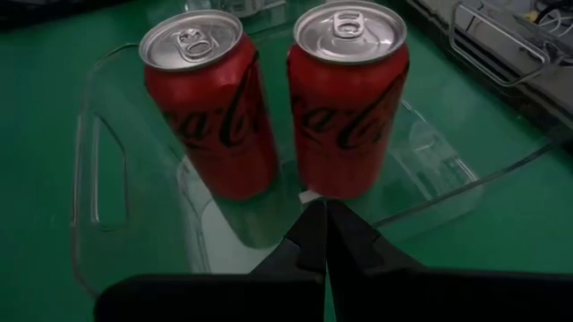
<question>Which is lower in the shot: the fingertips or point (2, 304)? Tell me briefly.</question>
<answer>In the shot, point (2, 304) appears lower than the fingertips.</answer>
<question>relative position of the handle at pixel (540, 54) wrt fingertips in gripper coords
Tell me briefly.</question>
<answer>That's 242 millimeters to the right, 57 millimeters up and 218 millimeters forward.</answer>
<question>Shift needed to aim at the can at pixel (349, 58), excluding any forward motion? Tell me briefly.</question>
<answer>The move is 16 millimeters to the right and 54 millimeters up.</answer>
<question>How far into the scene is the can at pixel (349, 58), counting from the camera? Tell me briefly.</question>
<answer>131 millimeters or so.</answer>
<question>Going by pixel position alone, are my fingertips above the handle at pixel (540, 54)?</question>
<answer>No.</answer>
